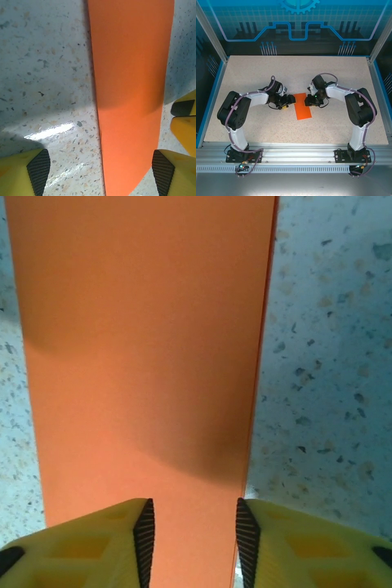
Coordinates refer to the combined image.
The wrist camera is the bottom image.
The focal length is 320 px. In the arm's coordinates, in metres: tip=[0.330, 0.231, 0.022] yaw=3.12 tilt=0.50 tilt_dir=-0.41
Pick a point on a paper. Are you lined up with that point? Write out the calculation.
Paper: at (141, 343)
Where the gripper would land: (214, 489)
Offset right in the image ≈ -0.026 m
Offset up in the image ≈ 0.047 m
Image right, in the arm's axes = (cos(yaw), sin(yaw)) = (cos(3.12), sin(3.12)) = (-1.000, 0.022)
Image up, in the arm's axes = (-sin(yaw), cos(yaw)) = (-0.022, -1.000)
Move = offset right × image right + offset up × image up = -0.026 × (-1.000, 0.022) + 0.047 × (-0.022, -1.000) = (0.025, -0.048) m
New position = tip + move = (0.330, 0.231) + (0.025, -0.048) = (0.355, 0.183) m
Distance to move = √(0.025² + (-0.048)²) = 0.054 m
Lined up (within 0.02 m)? 0.054 ≥ 0.02, so no
